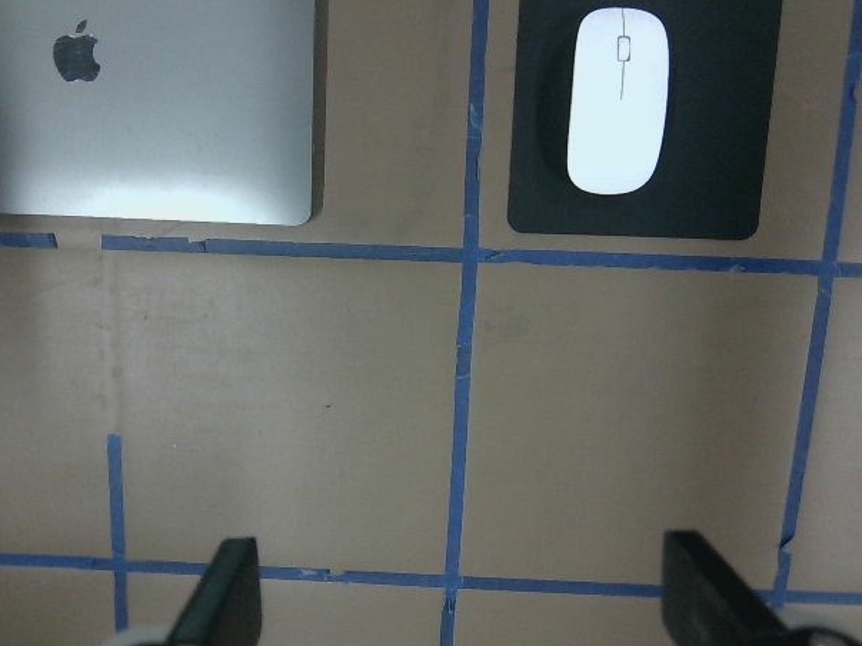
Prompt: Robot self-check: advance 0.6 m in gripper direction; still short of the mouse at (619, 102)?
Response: No

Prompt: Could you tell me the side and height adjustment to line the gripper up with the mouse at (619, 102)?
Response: For a straight-on approach to the mouse at (619, 102), shift the end effector 0.118 m to the right and 0.163 m up.

